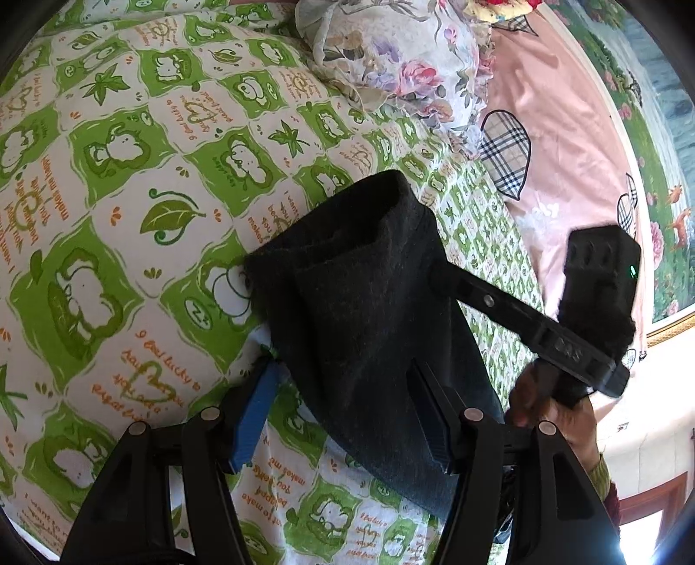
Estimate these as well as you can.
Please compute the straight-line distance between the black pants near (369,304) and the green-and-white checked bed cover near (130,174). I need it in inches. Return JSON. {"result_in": 4.3}
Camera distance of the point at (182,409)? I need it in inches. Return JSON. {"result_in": 3.0}
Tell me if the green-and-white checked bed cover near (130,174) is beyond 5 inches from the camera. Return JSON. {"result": false}
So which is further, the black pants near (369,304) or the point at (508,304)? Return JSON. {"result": "point at (508,304)"}
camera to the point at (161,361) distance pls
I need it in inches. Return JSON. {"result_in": 2.9}
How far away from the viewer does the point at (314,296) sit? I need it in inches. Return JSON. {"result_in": 3.7}
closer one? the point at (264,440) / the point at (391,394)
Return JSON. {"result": "point at (264,440)"}
